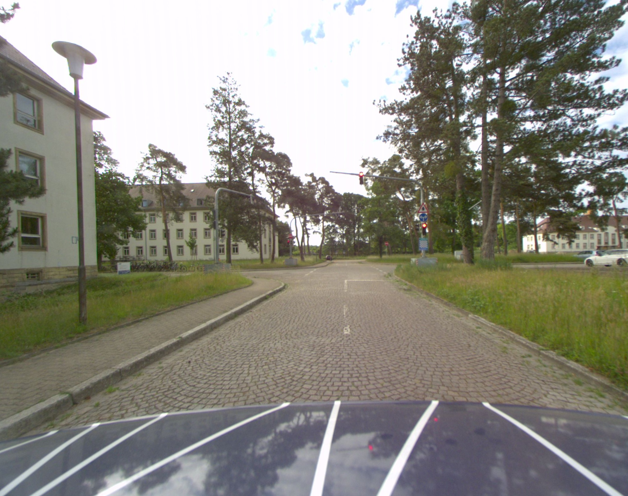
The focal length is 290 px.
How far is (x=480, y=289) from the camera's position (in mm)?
7761

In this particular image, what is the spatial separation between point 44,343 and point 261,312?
4.75 metres

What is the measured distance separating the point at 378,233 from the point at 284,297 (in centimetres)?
3675

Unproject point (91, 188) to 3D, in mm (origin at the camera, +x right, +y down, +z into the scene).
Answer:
(-15537, -4166, 22121)

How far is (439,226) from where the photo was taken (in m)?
40.2

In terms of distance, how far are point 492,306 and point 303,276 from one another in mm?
16473

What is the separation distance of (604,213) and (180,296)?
10076 centimetres

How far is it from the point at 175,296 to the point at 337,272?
53.7 feet

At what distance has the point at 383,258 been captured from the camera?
47.4m

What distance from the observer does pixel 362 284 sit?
14892mm

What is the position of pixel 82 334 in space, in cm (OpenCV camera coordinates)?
(-435, 166, 588)

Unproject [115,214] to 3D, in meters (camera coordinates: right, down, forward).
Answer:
(-20.58, -3.45, 32.47)

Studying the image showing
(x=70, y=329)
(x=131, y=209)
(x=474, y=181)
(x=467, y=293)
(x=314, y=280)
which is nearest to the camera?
(x=70, y=329)

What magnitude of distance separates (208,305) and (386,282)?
969 cm

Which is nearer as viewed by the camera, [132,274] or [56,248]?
[56,248]

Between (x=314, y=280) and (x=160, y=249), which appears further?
(x=160, y=249)

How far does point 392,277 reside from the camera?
1907cm

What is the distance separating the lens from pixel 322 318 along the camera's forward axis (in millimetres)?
7376

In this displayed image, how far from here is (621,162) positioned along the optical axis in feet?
48.1

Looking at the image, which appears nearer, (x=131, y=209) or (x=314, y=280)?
(x=314, y=280)

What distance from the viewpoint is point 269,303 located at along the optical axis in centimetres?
1087

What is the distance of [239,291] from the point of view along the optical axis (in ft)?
42.1

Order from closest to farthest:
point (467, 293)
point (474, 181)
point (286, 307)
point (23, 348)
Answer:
point (23, 348), point (467, 293), point (286, 307), point (474, 181)
